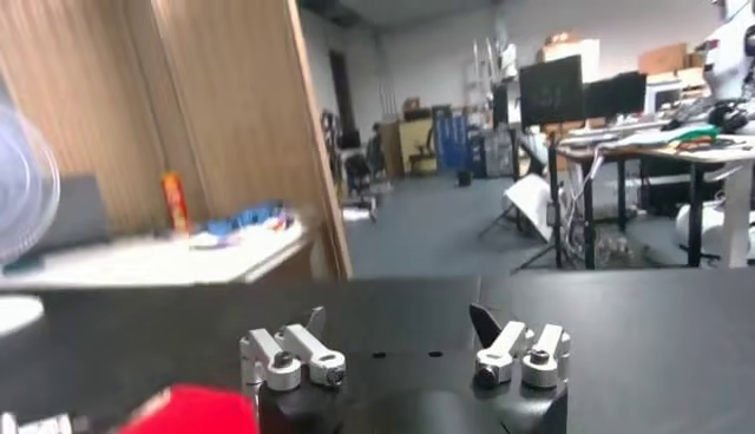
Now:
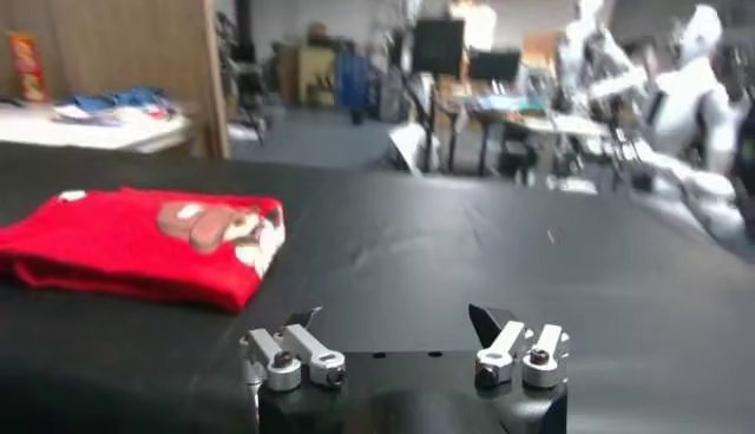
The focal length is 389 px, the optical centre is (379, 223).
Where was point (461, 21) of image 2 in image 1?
[577, 58]
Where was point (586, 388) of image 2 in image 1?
out of view
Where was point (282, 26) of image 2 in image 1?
[381, 107]
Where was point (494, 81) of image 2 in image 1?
[619, 112]
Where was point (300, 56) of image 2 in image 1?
[399, 130]
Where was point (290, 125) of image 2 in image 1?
[399, 198]
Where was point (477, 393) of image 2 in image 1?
on the gripper
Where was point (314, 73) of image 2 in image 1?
[414, 144]
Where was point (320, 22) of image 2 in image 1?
[414, 97]
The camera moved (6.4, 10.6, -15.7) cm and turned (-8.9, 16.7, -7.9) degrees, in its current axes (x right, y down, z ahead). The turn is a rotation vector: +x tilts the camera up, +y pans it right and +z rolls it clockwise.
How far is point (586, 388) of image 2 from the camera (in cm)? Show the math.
In image 1: out of view, so can't triangulate
Estimated depth ~ 29.0 cm
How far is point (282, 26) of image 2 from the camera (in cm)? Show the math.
In image 1: (381, 107)
Lens distortion: small
Without the rotation = (381, 107) rotated by (8.9, -16.7, 7.9) degrees = (284, 25)
Parallax in x = 284 - 282 = 2 px, too small to triangulate
Estimated depth ~ 679.0 cm
